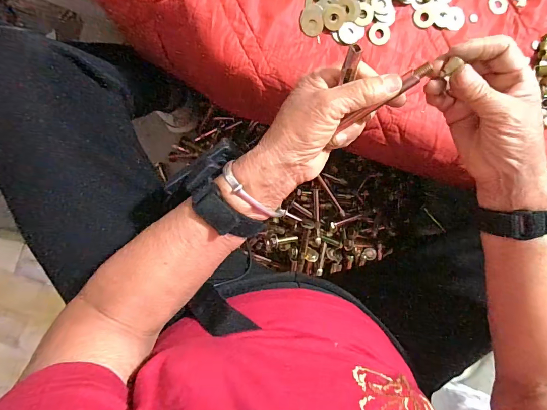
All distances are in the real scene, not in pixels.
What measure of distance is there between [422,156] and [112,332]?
1.176 feet

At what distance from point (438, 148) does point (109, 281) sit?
1.186ft

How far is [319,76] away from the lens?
0.257 m

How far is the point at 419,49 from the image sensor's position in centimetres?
35.7

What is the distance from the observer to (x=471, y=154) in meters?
0.269

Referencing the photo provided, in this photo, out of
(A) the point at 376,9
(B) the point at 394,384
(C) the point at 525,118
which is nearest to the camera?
(C) the point at 525,118

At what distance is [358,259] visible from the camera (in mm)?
635

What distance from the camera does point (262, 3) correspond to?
35.0 centimetres

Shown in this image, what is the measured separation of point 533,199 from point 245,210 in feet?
0.776

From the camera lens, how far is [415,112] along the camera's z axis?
1.169 ft

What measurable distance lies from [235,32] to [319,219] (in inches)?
13.83

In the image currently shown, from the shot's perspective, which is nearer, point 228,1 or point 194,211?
point 194,211

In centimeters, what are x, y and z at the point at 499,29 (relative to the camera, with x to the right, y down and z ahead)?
(27.6, -21.5, 35.4)

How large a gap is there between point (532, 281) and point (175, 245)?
0.301 meters

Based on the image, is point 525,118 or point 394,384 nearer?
point 525,118

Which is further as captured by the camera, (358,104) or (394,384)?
(394,384)

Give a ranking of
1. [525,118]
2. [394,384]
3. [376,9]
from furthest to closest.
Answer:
[376,9]
[394,384]
[525,118]

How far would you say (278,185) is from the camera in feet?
0.888

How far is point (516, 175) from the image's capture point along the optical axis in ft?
0.790

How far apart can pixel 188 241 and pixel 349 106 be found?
0.542 feet

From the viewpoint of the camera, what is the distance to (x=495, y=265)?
0.291 meters

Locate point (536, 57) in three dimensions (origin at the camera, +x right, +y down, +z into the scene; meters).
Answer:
(0.322, -0.181, 0.352)

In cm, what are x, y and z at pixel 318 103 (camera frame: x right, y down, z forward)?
(3.5, -7.7, 23.7)
